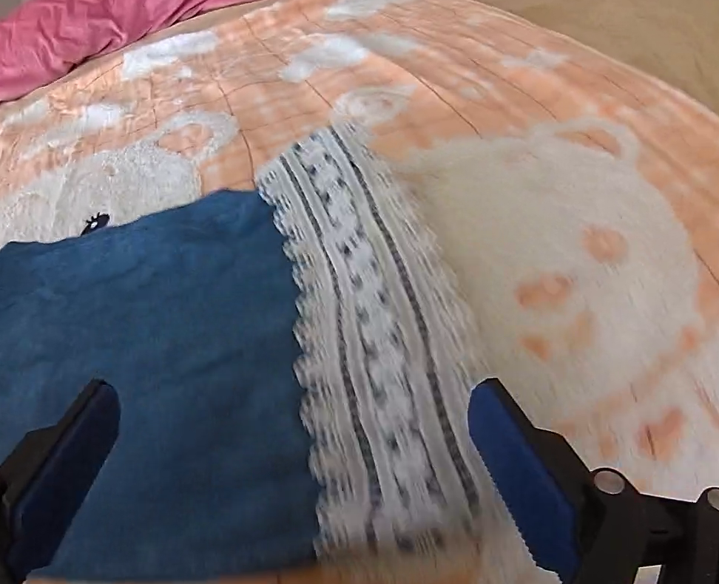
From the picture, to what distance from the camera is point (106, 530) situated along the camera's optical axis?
0.485 feet

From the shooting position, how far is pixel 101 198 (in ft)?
1.064

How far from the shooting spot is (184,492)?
155 mm

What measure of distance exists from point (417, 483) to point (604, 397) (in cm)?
7.8

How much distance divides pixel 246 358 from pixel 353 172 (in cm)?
10.9

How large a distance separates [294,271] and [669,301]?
0.577 feet

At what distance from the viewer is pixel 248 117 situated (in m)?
0.357

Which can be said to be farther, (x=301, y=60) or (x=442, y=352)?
(x=301, y=60)

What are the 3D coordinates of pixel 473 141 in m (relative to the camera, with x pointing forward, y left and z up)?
(0.273, -0.075, 0.094)

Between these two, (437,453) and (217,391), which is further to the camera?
(217,391)

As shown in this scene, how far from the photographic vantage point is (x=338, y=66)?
0.384m

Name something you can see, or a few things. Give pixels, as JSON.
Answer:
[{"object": "white lace hem", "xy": [365, 326]}]

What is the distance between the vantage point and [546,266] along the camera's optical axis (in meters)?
0.197

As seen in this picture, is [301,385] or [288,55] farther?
[288,55]

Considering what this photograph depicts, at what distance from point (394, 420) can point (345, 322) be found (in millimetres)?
48

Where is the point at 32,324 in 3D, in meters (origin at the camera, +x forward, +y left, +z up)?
(0.219, 0.191, -0.023)

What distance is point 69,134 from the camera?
436 mm

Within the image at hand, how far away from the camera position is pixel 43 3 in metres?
0.624
